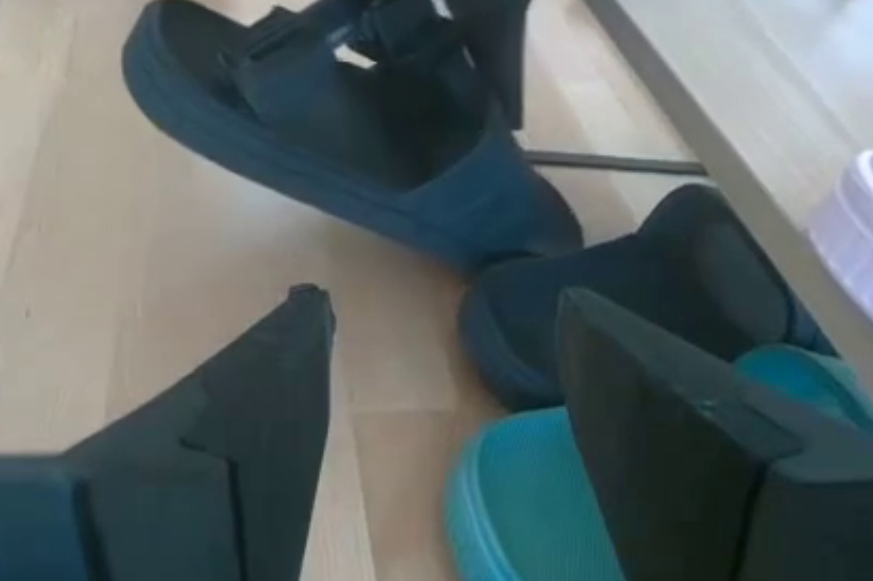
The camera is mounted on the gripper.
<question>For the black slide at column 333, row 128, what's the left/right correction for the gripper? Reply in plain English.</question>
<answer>With respect to the gripper tips, the lateral displacement of the black slide at column 333, row 128 is 0.026 meters to the left.</answer>
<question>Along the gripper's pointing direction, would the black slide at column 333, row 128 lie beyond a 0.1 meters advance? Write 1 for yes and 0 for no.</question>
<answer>1</answer>
